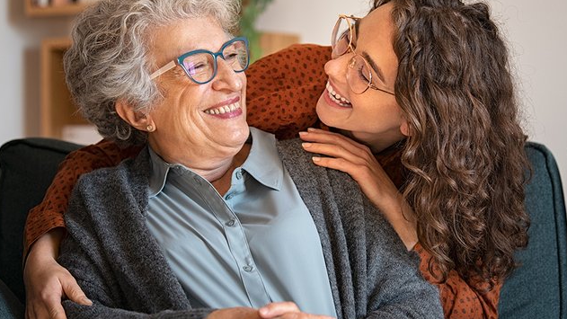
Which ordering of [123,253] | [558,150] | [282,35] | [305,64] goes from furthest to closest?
[282,35] → [558,150] → [305,64] → [123,253]

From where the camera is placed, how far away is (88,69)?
1746mm

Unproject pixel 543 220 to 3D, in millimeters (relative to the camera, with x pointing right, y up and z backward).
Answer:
(614, -145, -1856)

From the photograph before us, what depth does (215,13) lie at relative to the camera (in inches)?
69.6

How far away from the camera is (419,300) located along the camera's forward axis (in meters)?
1.59

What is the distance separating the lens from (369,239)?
1.67 metres

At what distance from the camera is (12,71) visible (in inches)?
157

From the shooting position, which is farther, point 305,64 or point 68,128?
point 68,128

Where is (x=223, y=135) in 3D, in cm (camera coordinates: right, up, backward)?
(-13, 5, -167)

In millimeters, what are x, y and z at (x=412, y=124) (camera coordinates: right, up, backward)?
(268, 73, -1624)

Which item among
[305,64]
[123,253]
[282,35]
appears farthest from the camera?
[282,35]

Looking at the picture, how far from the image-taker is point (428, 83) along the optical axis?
161 cm

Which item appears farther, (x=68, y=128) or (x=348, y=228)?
(x=68, y=128)

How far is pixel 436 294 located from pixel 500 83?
1.54 ft

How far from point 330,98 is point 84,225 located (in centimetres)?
61

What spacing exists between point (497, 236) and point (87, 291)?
34.2 inches

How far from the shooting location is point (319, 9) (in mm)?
3455

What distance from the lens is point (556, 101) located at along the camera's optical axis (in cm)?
283

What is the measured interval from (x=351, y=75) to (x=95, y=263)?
0.68 m

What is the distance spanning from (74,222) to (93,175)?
0.12 m

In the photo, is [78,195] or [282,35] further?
[282,35]

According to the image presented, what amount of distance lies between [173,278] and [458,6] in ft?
2.72

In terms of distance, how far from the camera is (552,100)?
283 centimetres
